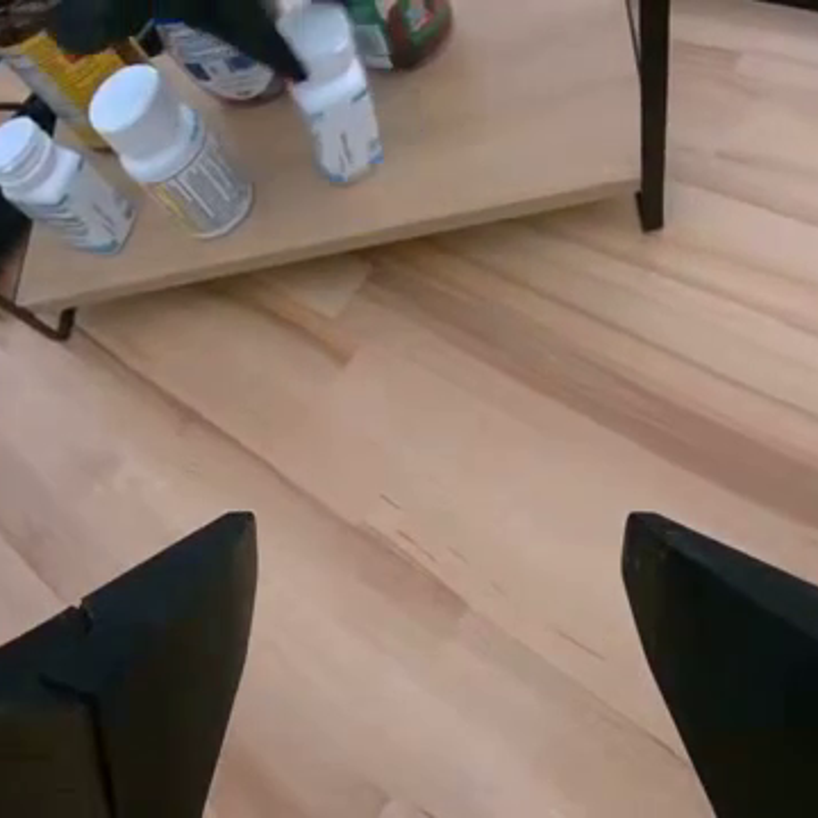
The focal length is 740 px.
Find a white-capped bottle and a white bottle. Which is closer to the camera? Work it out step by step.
White-capped bottle: pixel (330, 94), depth ≈ 36.9 cm
White bottle: pixel (57, 192), depth ≈ 42.7 cm
Depths: 36.9 < 42.7
Closer: white-capped bottle
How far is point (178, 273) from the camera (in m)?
0.450
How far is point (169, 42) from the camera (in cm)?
44.1
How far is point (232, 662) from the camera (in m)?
0.093
